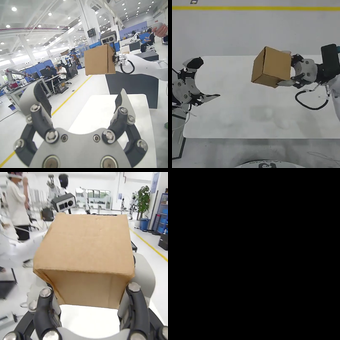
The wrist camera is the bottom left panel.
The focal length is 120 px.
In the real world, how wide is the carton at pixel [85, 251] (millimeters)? 77 millimeters.
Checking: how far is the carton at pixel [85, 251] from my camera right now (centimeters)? 9.3 centimeters.
